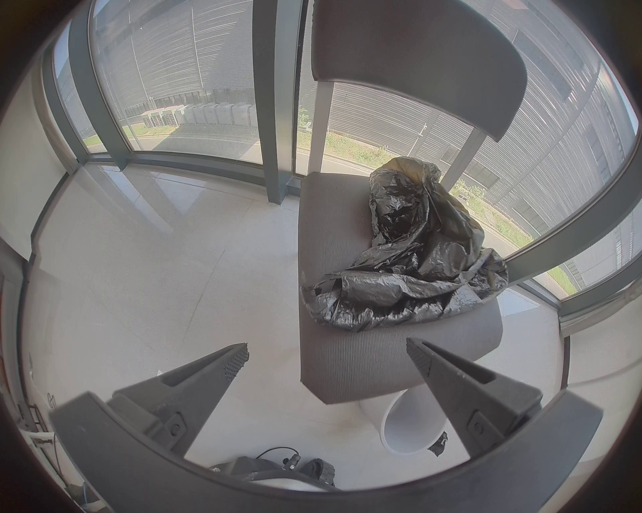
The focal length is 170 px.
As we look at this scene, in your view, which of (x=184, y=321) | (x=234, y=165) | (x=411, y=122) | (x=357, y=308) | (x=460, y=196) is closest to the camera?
(x=357, y=308)

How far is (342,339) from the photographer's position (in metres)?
0.19

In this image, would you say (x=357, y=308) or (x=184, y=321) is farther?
(x=184, y=321)

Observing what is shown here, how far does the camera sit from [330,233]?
24.9 cm

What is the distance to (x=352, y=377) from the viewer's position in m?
0.17

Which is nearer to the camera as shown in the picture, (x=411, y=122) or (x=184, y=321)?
(x=411, y=122)

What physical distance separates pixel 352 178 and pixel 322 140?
3.45 inches

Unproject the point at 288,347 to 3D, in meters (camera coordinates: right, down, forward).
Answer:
(-0.115, 0.317, 0.560)

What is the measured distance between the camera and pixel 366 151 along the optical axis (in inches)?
23.76

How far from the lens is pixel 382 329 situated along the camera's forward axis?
7.82 inches

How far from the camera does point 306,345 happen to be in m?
0.20

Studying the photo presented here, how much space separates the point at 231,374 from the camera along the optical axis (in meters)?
0.07

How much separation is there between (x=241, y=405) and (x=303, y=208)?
0.66 meters

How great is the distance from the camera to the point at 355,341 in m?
0.19

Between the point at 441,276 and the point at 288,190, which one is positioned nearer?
the point at 441,276

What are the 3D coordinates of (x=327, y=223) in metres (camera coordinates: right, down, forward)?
(0.010, -0.050, 0.256)

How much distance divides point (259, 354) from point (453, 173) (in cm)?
79.3

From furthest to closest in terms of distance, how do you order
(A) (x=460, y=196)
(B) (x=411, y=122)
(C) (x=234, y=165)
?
1. (C) (x=234, y=165)
2. (A) (x=460, y=196)
3. (B) (x=411, y=122)

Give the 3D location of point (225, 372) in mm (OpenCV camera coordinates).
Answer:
(-48, 57, 70)

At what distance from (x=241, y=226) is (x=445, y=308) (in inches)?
30.24

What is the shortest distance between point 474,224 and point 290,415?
0.72m

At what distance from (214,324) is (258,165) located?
760 millimetres

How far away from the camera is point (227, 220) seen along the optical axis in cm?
72.6
